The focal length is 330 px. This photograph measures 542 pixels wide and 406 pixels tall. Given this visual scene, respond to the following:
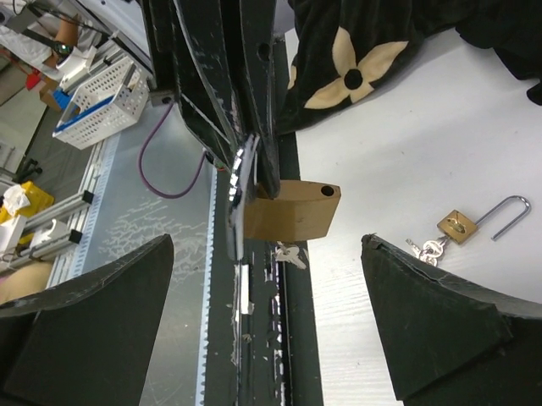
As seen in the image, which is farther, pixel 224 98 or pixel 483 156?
pixel 483 156

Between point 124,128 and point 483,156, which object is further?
point 124,128

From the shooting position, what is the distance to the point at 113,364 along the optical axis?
0.092 m

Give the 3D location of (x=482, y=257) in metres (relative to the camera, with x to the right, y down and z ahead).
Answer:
(0.214, 0.054, 0.332)

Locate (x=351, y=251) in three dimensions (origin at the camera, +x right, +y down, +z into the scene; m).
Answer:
(0.099, 0.059, 0.408)

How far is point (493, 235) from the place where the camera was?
13.24 inches

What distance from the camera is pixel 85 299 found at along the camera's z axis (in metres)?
0.079

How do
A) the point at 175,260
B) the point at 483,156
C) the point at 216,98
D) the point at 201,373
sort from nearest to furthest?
the point at 216,98, the point at 483,156, the point at 201,373, the point at 175,260

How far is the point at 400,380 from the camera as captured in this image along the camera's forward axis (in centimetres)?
10.7

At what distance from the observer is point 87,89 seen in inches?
39.95

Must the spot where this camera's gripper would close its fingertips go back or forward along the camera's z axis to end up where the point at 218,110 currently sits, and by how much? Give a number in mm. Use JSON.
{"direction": "forward", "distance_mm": 23}

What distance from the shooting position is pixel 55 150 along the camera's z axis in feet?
11.357

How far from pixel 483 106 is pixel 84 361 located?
0.474 m

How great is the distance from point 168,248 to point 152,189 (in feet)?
1.899

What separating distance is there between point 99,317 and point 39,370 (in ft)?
0.069

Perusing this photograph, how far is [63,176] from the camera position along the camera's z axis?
302.5cm

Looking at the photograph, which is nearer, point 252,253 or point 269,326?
point 269,326

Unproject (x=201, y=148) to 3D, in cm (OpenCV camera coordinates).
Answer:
(-13.8, -11.2, 66.3)

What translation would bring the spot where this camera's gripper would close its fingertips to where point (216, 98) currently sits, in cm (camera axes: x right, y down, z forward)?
(-2.6, -7.1, 1.9)

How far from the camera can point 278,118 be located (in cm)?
58.9

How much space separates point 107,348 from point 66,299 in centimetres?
2.0

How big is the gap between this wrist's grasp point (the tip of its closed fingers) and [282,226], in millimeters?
69

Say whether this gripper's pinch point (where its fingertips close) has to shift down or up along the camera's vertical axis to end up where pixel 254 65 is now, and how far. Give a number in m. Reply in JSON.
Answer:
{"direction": "up", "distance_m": 0.088}

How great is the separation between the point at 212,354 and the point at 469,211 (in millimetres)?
360

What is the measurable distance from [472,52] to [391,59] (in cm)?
10.4

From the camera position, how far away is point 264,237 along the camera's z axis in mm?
226

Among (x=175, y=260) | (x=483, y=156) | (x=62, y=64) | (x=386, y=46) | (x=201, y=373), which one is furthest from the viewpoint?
(x=62, y=64)
